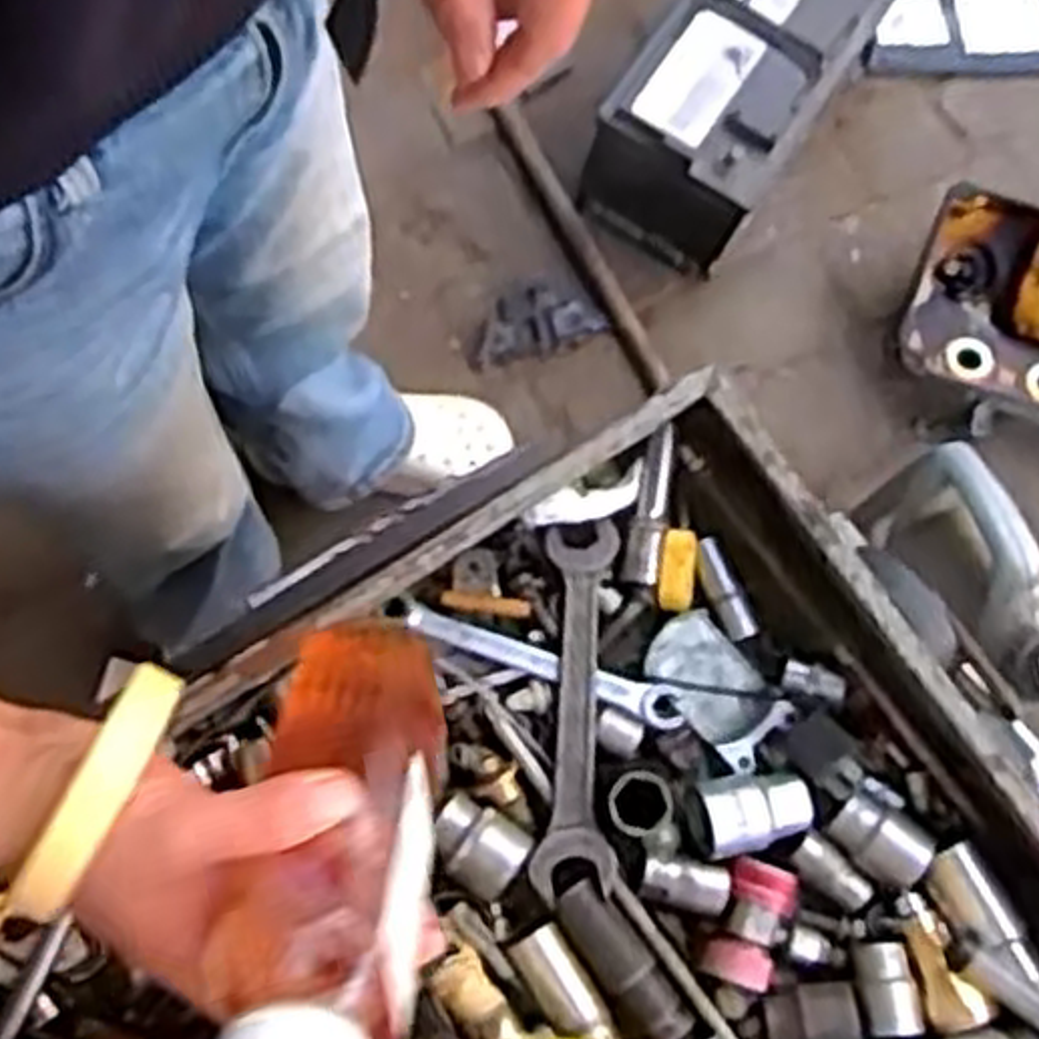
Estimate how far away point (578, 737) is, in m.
0.635
